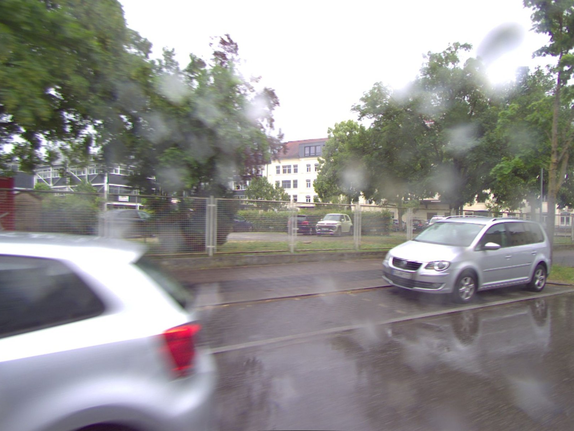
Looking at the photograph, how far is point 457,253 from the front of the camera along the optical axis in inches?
261

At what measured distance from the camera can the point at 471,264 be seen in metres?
6.79

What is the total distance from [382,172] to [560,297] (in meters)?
10.3

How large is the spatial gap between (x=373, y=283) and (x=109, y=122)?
1080cm

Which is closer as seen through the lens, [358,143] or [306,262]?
[306,262]

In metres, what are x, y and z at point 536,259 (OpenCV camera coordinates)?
(5.88, 0.99, 8.07)

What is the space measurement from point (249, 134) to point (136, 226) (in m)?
3.82

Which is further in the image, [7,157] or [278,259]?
[7,157]

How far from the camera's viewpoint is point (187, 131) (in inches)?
385

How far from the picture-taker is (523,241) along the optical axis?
7.70 meters

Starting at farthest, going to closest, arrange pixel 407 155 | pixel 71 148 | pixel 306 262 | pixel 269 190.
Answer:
pixel 269 190 → pixel 407 155 → pixel 71 148 → pixel 306 262

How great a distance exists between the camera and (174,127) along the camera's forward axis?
390 inches

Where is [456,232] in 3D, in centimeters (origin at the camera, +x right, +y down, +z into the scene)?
(415, 40, 844)

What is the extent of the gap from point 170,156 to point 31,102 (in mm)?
2970

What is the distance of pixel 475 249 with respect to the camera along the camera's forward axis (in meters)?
6.85

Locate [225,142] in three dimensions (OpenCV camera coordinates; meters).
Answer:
(-1.64, -1.90, 9.62)

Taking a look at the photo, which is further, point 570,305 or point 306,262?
point 570,305

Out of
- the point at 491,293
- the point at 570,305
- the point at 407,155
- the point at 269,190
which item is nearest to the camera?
the point at 491,293

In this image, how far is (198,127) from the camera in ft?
30.6

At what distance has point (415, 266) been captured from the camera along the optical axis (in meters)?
6.77

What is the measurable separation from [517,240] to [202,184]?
344 inches

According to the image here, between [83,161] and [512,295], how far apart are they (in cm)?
1571

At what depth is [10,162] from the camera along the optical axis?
14.7m
